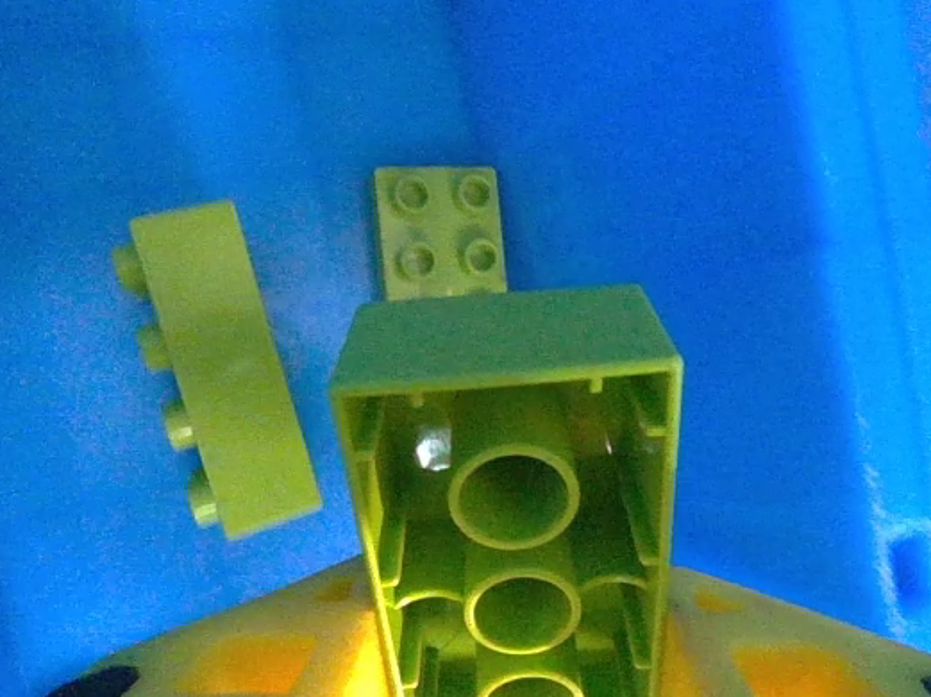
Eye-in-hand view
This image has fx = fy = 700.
Pushing the square lime brick near column 440, row 235 to the bin near column 660, row 117 moves it, in depth from the camera, closer
The horizontal direction the square lime brick near column 440, row 235 must move in the image to reach the long lime brick near column 222, row 367 is left.
To place the long lime brick near column 222, row 367 at the bin near column 660, row 117, the robot would have to move it horizontally to the right in the image.
The answer for where the long lime brick near column 222, row 367 is vertically in the image relative to the square lime brick near column 440, row 235 is down.
the on-screen vertical direction for getting the bin near column 660, row 117 to the long lime brick near column 222, row 367 is down
